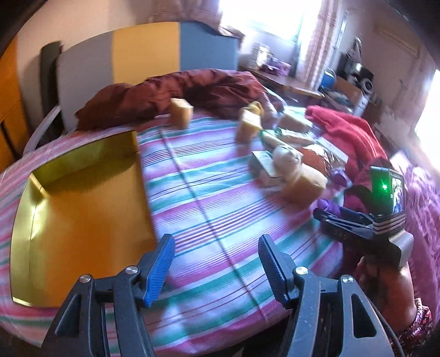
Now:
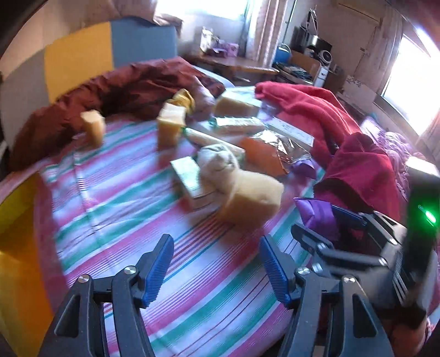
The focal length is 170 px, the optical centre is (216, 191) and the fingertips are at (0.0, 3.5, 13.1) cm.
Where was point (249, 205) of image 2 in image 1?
[307, 186]
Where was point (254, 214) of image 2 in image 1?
[308, 194]
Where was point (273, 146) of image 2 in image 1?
[320, 155]
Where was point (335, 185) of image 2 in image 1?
[359, 190]
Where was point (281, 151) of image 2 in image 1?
[325, 160]
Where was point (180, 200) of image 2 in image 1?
[256, 179]
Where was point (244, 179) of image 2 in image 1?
[306, 169]
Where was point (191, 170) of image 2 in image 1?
[266, 160]
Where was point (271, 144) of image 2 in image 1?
[319, 154]
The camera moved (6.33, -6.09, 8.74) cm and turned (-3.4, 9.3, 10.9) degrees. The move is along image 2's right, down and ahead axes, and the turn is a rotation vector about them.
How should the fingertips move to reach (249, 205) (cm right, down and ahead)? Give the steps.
Same point in image 1: (307, 186)
Lens distortion: too large to triangulate
Depth ≈ 17.0 cm
Right of the camera = (x − centre x) × depth / focal length = (249 − 216) × 17.0 / 170 = 3.3 cm
Down from the camera = (y − centre y) × depth / focal length = (205 − 191) × 17.0 / 170 = 1.4 cm
From the fingertips = (right, down, depth) − fingertips = (3.3, 1.4, 17.0) − (0.0, 3.5, 13.1) = (3.3, -2.1, 3.9) cm
Between the fingers? no
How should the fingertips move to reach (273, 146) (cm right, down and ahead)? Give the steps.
Same point in image 1: (320, 155)
Lens distortion: too large to triangulate
Depth ≈ 23.2 cm
Right of the camera ≈ 8.3 cm
Down from the camera ≈ -6.7 cm
From the fingertips = (right, down, depth) − fingertips = (8.3, -6.7, 23.2) − (0.0, 3.5, 13.1) = (8.3, -10.2, 10.1) cm
Between the fingers? no
